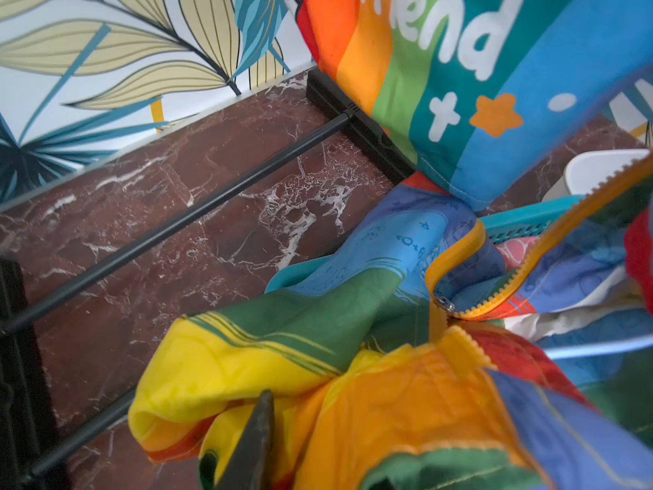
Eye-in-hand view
- closer to camera (point (38, 241) vs point (29, 25)): Point (29, 25).
- far object point (526, 298) vs point (178, 66): Point (178, 66).
- nearer item, point (229, 67) vs point (587, 100): Point (587, 100).
- point (272, 107) observed depth: 49 cm.
- est. distance point (38, 241) to point (178, 66): 34 cm.
